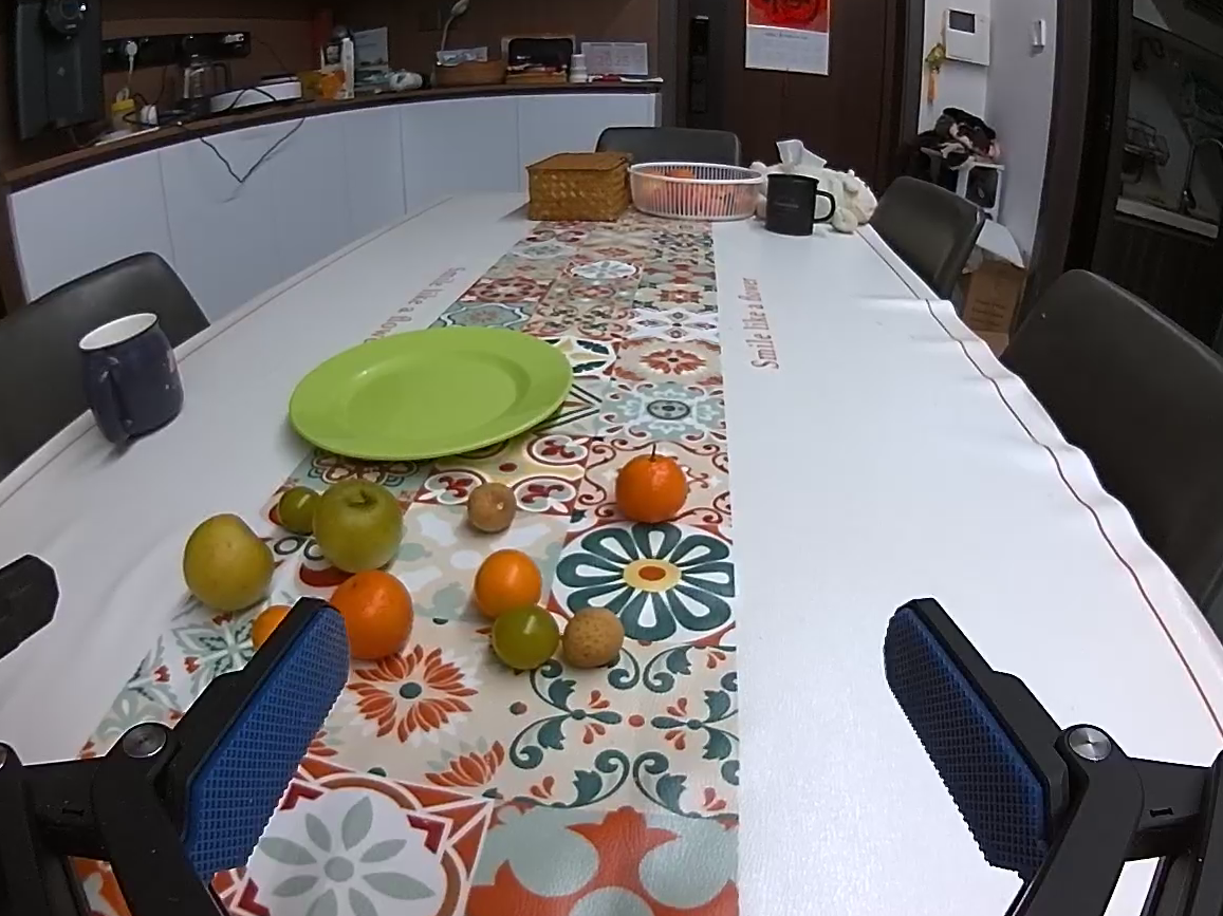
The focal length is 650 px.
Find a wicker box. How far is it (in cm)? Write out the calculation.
Position in the image: (569, 184)
Endpoints: (529, 188), (627, 186)
Size in the image = √((627 − 529)² + (188 − 186)²) = 98 px
Real size ≈ 17.1 cm
Distance = focal length × real size / size in the image = 650 × 17.1 / 98 = 113.4 cm
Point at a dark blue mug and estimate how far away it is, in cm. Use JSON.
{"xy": [129, 370], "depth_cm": 41.6}
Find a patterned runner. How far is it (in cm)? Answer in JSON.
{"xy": [493, 856], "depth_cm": 19.1}
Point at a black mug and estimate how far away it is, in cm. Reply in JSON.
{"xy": [793, 193], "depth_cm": 100.9}
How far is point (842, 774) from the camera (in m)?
0.220
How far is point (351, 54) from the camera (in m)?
1.717
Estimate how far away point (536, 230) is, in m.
1.036
